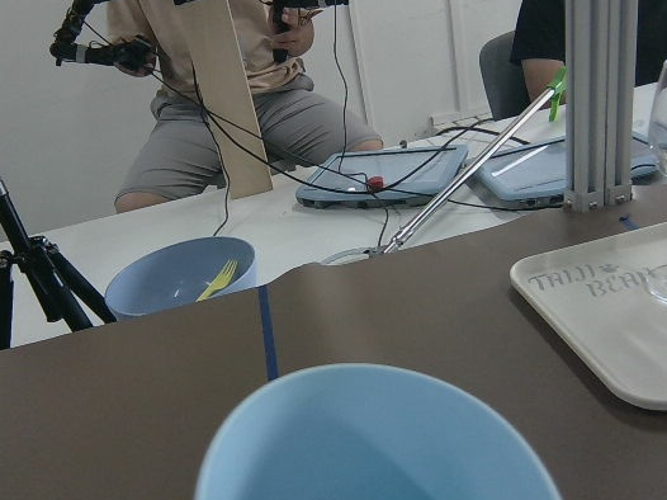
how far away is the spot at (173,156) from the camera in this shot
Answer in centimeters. Somewhere near 141.4 centimeters.
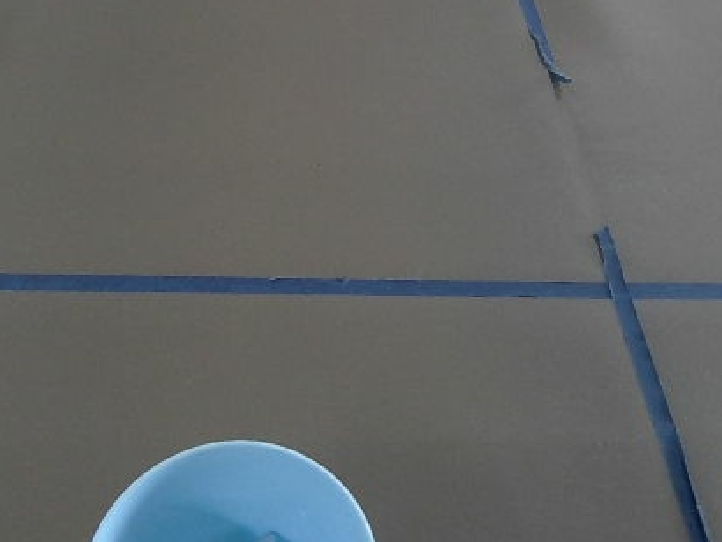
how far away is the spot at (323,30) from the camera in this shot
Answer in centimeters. Somewhere near 50.4 centimeters.
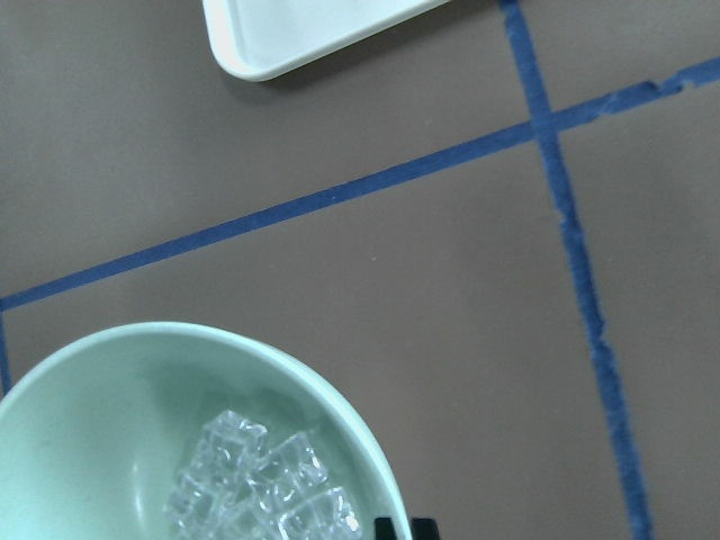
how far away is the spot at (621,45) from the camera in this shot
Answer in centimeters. Somewhere near 24.2 centimeters.
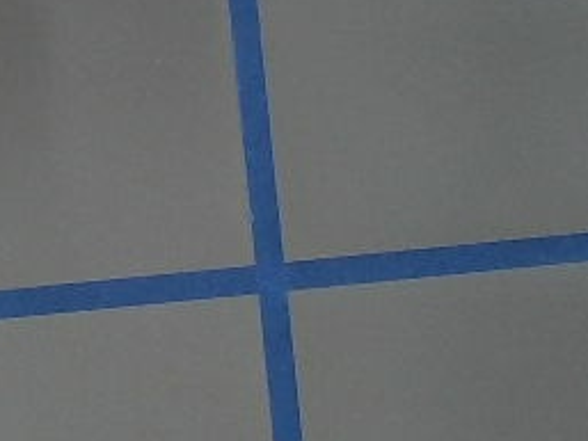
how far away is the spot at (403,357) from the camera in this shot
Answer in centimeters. Somewhere near 36.9 centimeters.
